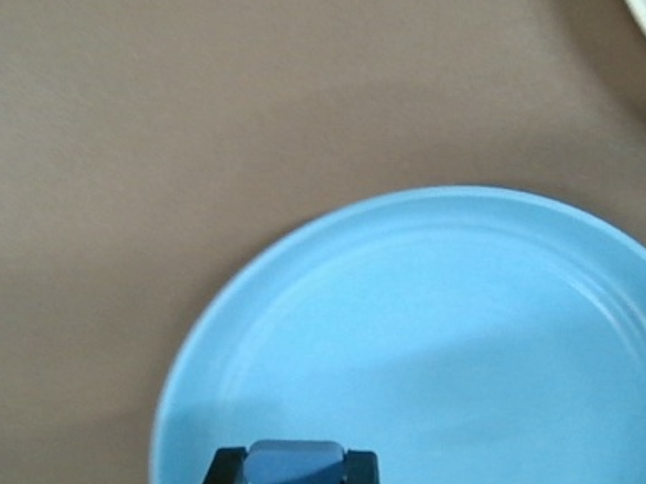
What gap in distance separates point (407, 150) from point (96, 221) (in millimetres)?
109

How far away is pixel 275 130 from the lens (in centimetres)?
22.3

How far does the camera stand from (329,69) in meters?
0.220

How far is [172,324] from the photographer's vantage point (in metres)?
0.232

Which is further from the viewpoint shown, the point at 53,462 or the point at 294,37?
the point at 53,462

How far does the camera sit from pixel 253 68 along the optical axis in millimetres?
220

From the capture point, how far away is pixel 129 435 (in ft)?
0.781

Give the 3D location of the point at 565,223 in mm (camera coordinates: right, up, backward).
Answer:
(77, 6, -205)

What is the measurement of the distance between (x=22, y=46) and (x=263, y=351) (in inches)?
5.11

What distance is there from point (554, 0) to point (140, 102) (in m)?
0.142

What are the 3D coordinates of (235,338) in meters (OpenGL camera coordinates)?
(-0.029, -0.032, -0.219)

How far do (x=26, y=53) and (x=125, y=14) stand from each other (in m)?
0.036

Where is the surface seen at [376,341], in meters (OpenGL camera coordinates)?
(0.019, -0.035, -0.228)

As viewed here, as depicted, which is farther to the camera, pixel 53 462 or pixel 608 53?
pixel 53 462

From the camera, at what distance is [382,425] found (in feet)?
0.764

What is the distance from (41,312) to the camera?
9.11 inches

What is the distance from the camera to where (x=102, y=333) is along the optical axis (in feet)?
0.763

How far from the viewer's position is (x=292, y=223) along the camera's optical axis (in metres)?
0.227

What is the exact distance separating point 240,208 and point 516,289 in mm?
99

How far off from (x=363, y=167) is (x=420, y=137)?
0.87 inches
